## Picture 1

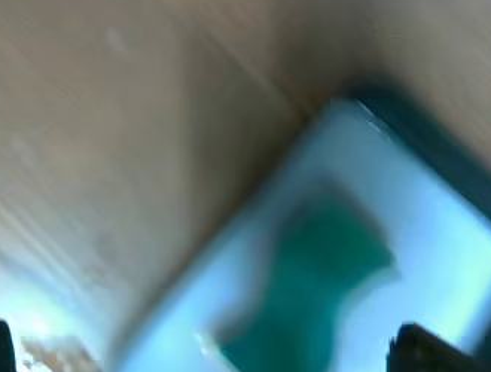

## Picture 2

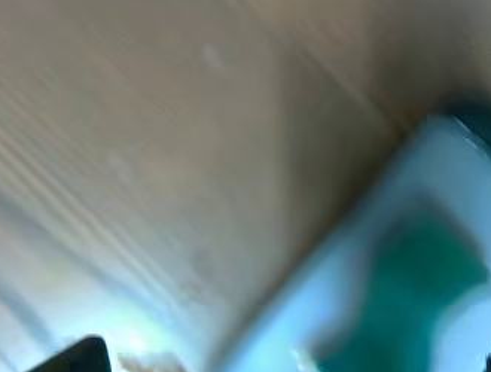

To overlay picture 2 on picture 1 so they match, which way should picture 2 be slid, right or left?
Left.
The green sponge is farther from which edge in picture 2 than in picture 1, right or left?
Left.
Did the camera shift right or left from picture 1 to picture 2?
Left.
